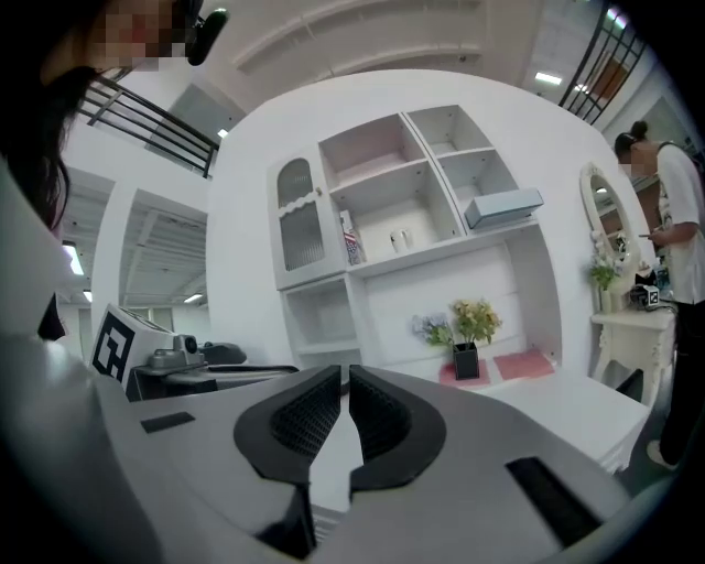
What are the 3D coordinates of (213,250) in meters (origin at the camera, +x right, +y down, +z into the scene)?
(-1.286, -0.284, 1.277)

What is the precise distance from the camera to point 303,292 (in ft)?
2.19

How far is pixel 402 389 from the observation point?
0.08 metres

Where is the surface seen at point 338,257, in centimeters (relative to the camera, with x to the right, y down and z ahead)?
(-4.3, -8.1, 55.7)

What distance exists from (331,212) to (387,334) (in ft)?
1.88

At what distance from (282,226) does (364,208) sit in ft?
1.26

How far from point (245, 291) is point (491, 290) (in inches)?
56.77

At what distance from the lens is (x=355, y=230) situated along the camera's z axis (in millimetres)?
689

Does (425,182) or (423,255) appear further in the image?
(425,182)

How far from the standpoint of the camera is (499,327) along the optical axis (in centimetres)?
56.9

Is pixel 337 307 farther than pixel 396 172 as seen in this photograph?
Yes

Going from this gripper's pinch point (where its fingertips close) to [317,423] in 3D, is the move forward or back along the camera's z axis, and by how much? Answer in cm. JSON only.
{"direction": "back", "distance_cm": 2.4}

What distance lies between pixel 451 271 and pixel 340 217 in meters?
0.53

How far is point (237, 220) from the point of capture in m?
1.17

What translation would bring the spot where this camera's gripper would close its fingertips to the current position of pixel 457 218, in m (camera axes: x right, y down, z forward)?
(0.343, -0.250, 0.349)

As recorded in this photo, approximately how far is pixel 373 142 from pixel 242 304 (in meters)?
1.30

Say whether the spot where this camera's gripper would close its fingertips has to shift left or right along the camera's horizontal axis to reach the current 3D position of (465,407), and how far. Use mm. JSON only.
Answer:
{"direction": "right", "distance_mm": 54}

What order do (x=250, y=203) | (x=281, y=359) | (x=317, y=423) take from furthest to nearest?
(x=250, y=203), (x=281, y=359), (x=317, y=423)

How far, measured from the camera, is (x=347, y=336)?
0.78 meters

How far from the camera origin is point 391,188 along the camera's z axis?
0.64 metres

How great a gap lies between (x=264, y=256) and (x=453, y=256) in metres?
1.08

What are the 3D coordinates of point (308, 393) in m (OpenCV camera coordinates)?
(-0.023, 0.062, 0.080)

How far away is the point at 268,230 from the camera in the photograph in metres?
1.03

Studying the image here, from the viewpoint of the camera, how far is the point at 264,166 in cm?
112.9

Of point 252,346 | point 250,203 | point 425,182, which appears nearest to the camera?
point 425,182

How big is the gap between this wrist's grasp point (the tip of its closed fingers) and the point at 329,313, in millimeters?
732
